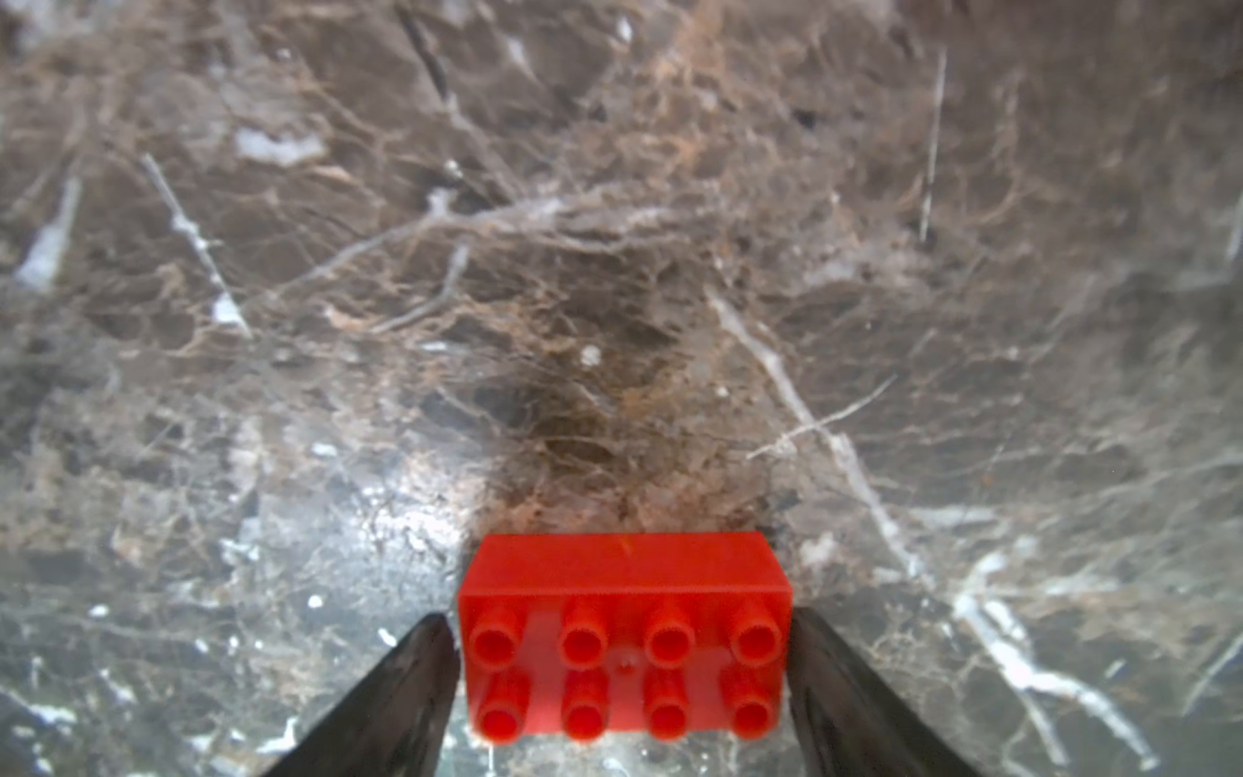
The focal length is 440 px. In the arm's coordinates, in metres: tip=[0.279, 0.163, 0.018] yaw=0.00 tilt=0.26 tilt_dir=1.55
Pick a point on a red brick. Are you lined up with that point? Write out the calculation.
Red brick: at (624, 640)
Spot straight below the gripper: (622, 635)
Error right in the image ≈ 0.000 m
Error up in the image ≈ 0.007 m
Image right, in the arm's axes = (cos(yaw), sin(yaw)) = (cos(0.00), sin(0.00)) = (1.000, 0.000)
Image up, in the arm's axes = (-sin(yaw), cos(yaw)) = (0.000, 1.000)
Move = error right * image right + error up * image up = 0.000 * (1.000, 0.000) + 0.007 * (0.000, 1.000) = (0.000, 0.007) m
Target = tip + move = (0.279, 0.163) + (0.000, 0.007) = (0.279, 0.170) m
Length of the move = sqrt(0.000^2 + 0.007^2) = 0.007 m
Lined up (within 0.02 m)? 0.007 < 0.02, so yes
